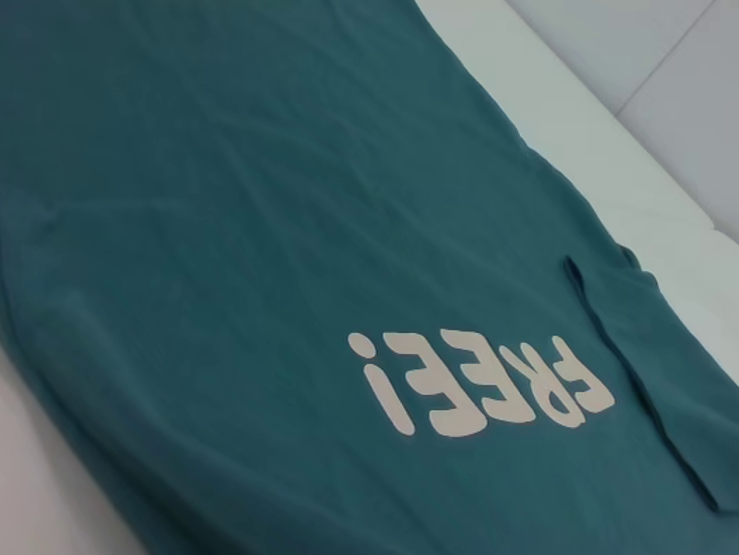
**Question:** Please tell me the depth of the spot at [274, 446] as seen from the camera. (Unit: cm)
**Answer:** 27.8

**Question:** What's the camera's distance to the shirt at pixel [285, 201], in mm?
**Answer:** 399

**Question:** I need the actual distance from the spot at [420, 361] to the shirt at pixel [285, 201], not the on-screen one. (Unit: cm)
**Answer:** 10.0

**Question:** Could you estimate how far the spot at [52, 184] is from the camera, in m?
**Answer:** 0.310

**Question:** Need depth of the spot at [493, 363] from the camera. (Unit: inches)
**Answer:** 15.8

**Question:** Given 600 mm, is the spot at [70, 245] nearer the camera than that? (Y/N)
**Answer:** Y.

